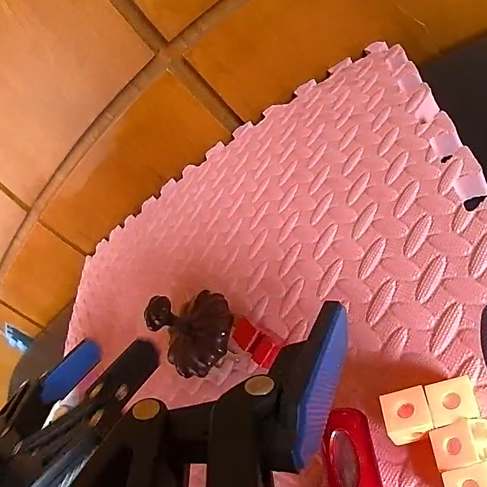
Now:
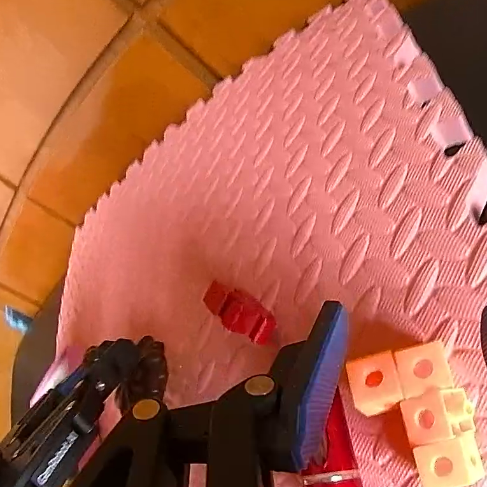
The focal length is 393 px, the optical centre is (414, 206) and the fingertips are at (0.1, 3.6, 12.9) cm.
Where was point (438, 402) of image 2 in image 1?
[466, 431]
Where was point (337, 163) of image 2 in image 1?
[362, 212]
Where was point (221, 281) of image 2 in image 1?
[247, 318]
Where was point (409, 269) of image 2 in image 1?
[434, 312]
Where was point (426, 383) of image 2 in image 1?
[454, 414]
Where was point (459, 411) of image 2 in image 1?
[485, 439]
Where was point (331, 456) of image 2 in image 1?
[361, 484]
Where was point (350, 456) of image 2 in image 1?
[378, 483]
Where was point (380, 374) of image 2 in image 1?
[411, 407]
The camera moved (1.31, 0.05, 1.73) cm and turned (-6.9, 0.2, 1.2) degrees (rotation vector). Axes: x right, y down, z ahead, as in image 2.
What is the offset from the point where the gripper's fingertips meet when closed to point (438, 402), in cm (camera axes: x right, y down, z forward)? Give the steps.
Same point in image 1: (466, 431)
Lens distortion: too large to triangulate
Depth by eye: about 13.4 cm
Right of the camera: about 0.9 cm
Down from the camera: about 7.3 cm
From the fingertips = (right, down, depth) - fingertips = (0.9, 7.3, 13.4) - (0.1, 3.6, 12.9) = (0.8, 3.7, 0.5) cm
Would closing now pinch that exact spot? no
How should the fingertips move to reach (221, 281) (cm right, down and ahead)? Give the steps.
Same point in image 1: (247, 318)
Lens distortion: too large to triangulate
Depth by eye: about 24.8 cm
Right of the camera: about -13.5 cm
Down from the camera: about 5.2 cm
From the fingertips = (right, down, depth) - fingertips = (-13.5, 5.2, 24.8) - (0.1, 3.6, 12.9) = (-13.6, 1.6, 11.9) cm
Would closing now pinch that exact spot? no
